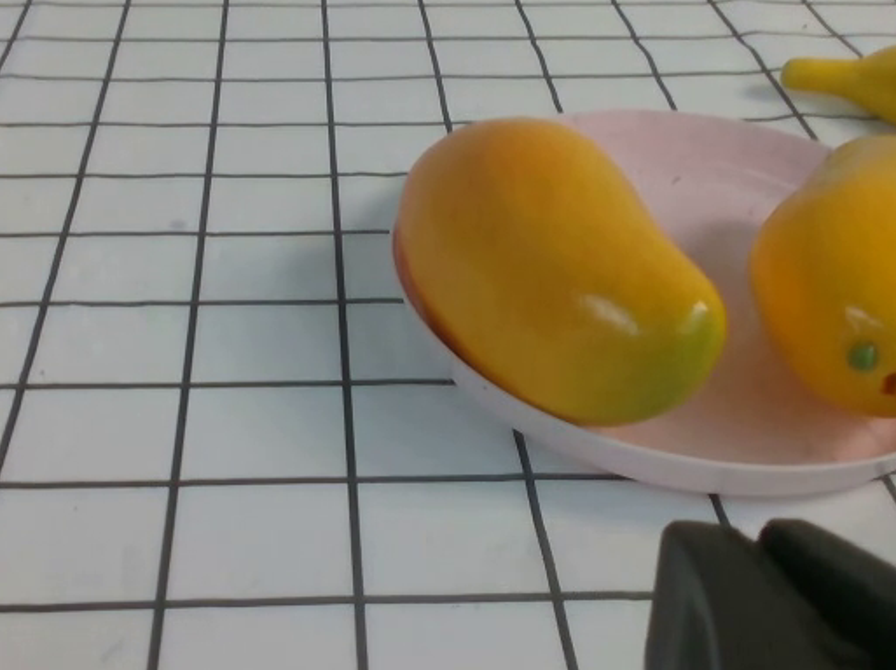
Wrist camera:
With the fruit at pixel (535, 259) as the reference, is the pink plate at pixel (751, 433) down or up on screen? down
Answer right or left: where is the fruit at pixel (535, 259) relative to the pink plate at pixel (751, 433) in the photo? left
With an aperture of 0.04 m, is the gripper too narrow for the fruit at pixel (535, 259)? yes
